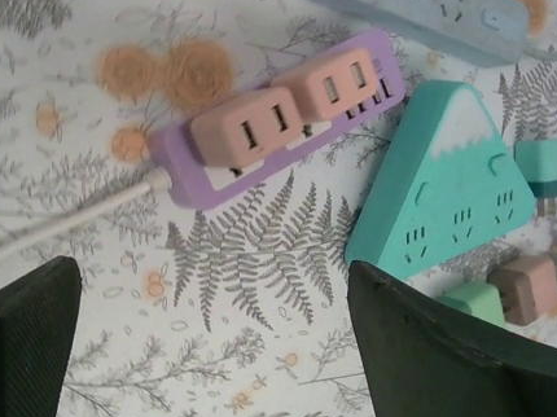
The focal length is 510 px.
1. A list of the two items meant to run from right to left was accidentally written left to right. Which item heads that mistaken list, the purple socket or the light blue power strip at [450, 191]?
the purple socket
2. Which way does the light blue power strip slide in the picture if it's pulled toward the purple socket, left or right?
left
